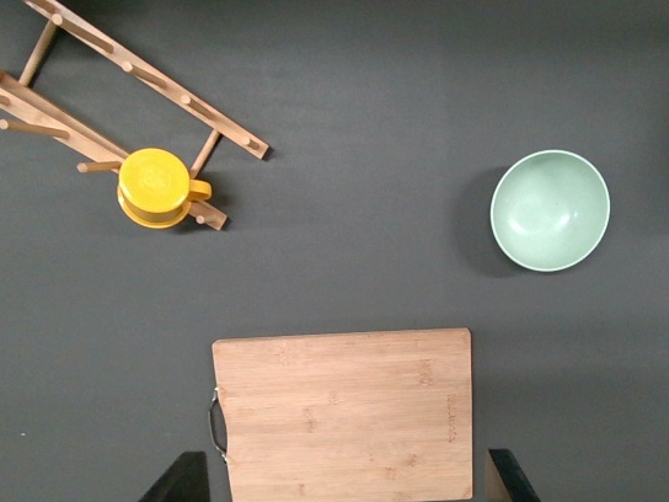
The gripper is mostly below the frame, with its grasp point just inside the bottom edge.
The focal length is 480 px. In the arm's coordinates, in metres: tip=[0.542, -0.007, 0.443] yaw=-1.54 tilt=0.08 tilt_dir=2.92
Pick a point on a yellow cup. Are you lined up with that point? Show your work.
Yellow cup: at (158, 191)
Going straight down, the gripper lands at: (377, 291)
Error right in the picture ≈ -0.217 m
Error up in the picture ≈ 0.124 m
Picture right, in the arm's axes = (cos(yaw), sin(yaw)) = (cos(-1.54), sin(-1.54)) = (0.031, -1.000)
Picture up, in the arm's axes = (-sin(yaw), cos(yaw)) = (1.000, 0.031)
Move = error right × picture right + error up × picture up = -0.217 × (0.031, -1.000) + 0.124 × (1.000, 0.031) = (0.117, 0.221) m
Target = tip + move = (0.542, -0.007) + (0.117, 0.221) = (0.659, 0.214) m
Distance to move = √(0.117² + 0.221²) = 0.250 m
Lined up (within 0.02 m)? 0.250 ≥ 0.02, so no
